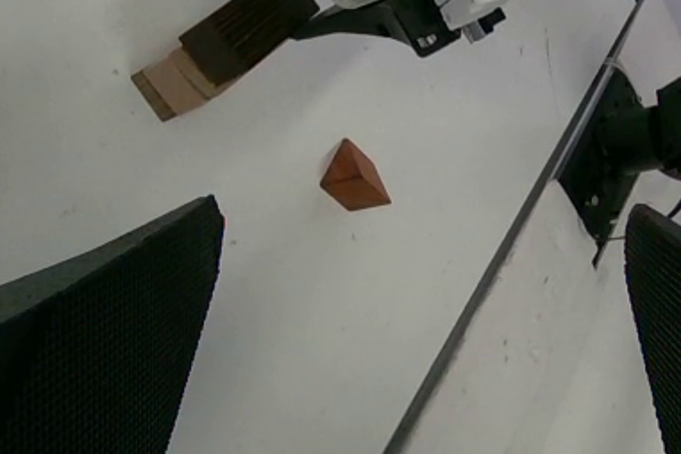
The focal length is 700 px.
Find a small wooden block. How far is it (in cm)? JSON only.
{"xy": [351, 179], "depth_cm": 43.3}
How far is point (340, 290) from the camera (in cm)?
44.5
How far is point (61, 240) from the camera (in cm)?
33.1
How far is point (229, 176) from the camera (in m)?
0.404
